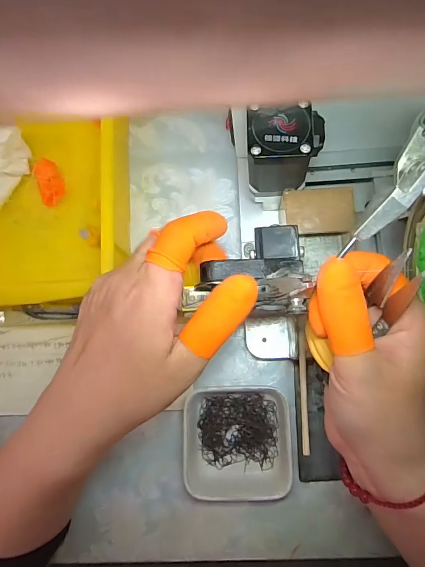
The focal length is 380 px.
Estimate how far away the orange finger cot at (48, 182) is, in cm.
34.1
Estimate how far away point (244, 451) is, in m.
0.28
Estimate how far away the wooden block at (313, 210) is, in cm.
27.7
